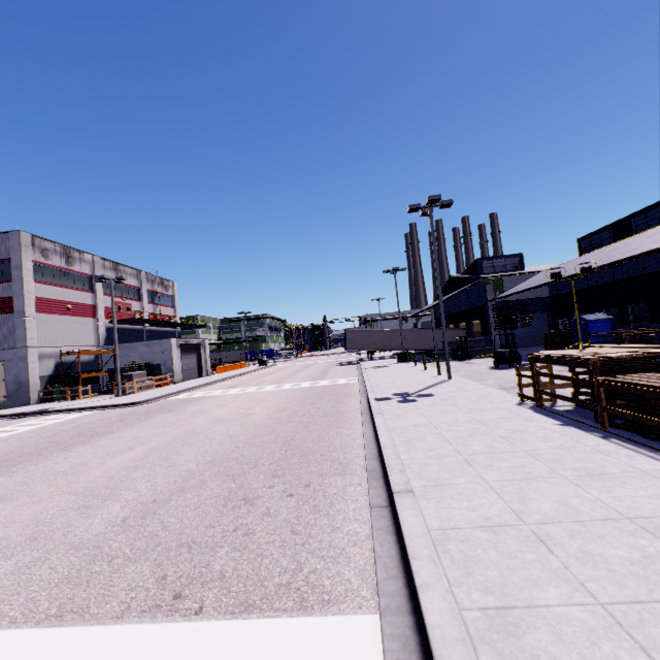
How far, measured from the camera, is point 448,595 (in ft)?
10.6

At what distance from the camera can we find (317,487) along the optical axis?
6664mm

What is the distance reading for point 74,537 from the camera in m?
5.63

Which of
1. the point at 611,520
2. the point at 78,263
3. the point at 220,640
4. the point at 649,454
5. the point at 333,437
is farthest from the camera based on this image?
the point at 78,263

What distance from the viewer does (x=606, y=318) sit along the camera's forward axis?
67.6 feet

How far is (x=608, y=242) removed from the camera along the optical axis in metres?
29.5

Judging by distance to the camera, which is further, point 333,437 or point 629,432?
point 333,437

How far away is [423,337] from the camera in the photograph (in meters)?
42.7

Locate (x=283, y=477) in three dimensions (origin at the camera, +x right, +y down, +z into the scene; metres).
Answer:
(-1.04, 3.28, 7.32)

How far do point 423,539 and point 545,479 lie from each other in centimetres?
275

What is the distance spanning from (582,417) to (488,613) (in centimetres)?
835

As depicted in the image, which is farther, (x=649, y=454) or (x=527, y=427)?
(x=527, y=427)

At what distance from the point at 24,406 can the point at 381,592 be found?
3483 centimetres

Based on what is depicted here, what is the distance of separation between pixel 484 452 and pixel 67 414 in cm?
2558

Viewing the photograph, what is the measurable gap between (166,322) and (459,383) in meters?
39.2

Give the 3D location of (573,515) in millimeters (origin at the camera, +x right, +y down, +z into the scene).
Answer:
(3236, 2456, 4379)

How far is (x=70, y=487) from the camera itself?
318 inches

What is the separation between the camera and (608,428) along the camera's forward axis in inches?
300

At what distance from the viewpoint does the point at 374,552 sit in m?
4.34

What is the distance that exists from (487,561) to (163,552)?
449 centimetres

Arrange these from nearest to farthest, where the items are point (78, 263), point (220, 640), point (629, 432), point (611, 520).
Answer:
1. point (220, 640)
2. point (611, 520)
3. point (629, 432)
4. point (78, 263)

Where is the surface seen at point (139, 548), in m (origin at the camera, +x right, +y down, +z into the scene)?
(-2.95, 3.38, 5.11)

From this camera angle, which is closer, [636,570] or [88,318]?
[636,570]
